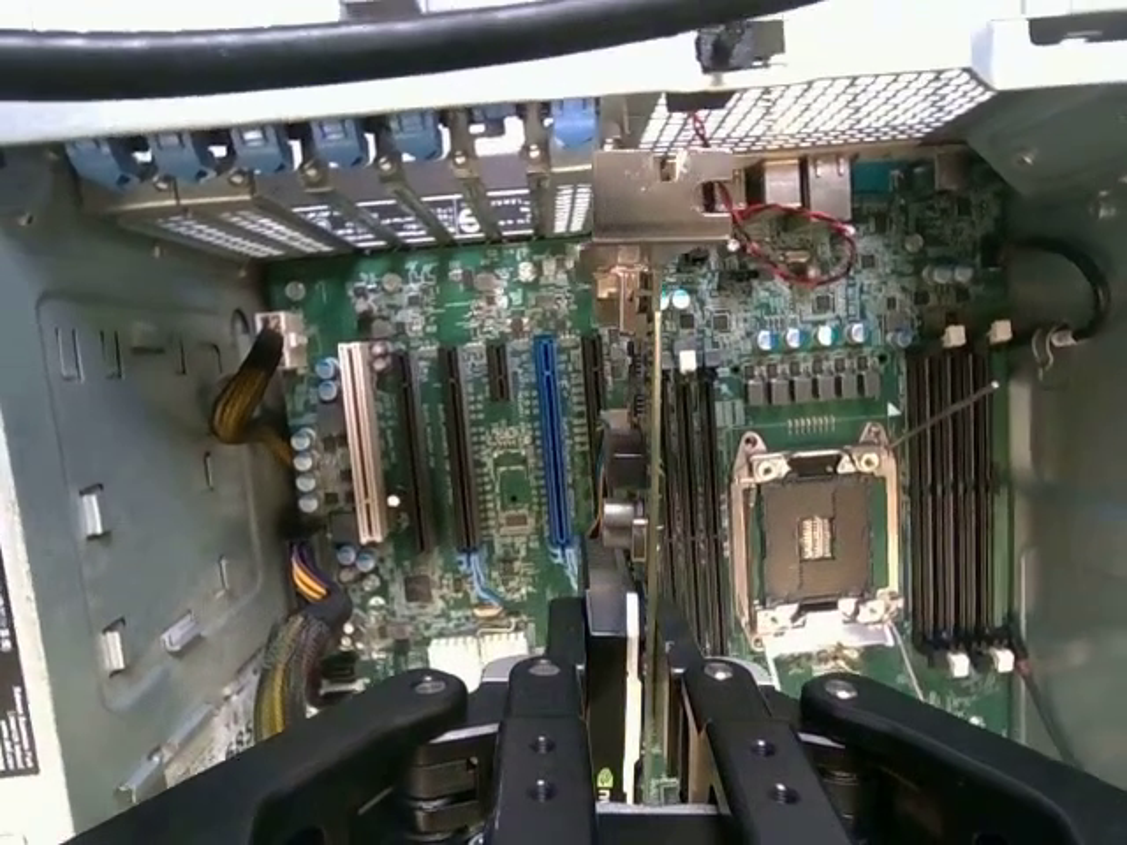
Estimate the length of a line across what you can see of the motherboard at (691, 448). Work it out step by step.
Physical size: about 32.0 cm
Opposite edges: (294, 453), (1006, 445)
Size in the image = sqrt((1006 - 294)^2 + (453 - 445)^2) = 712 px
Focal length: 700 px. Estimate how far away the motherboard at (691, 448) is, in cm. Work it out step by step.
Distance from the camera = focal length * physical size / size in the image = 700 * 32.0 / 712 = 31.5 cm
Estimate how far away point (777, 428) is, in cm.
31.0
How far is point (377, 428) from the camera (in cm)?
30.6
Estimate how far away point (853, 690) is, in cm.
10.3
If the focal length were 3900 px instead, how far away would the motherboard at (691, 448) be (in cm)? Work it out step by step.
Distance from the camera = focal length * physical size / size in the image = 3900 * 32.0 / 712 = 175.3 cm
